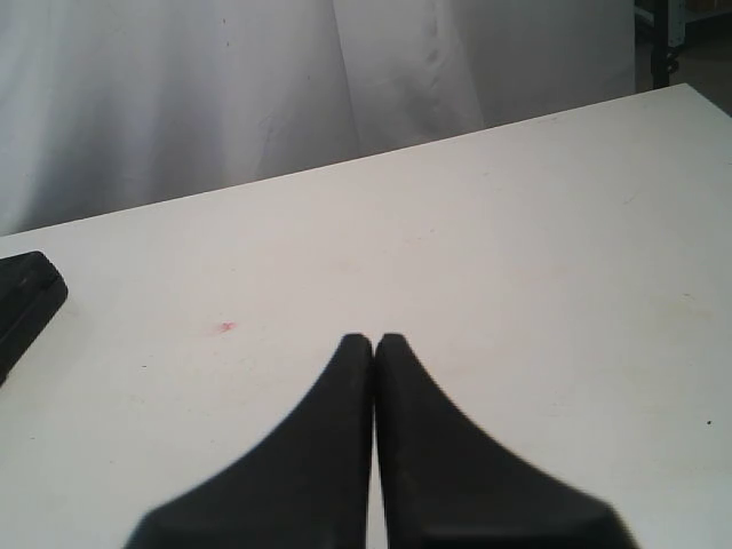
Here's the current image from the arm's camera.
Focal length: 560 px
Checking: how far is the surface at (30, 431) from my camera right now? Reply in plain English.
It's 424 millimetres away.

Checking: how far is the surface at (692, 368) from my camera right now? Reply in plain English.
It's 322 millimetres away.

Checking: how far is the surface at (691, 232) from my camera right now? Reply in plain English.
It's 417 millimetres away.

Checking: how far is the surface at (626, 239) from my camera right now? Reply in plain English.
It's 430 millimetres away.

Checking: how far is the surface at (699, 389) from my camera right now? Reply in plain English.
It's 311 millimetres away.

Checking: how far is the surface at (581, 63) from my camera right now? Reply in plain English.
It's 795 millimetres away.

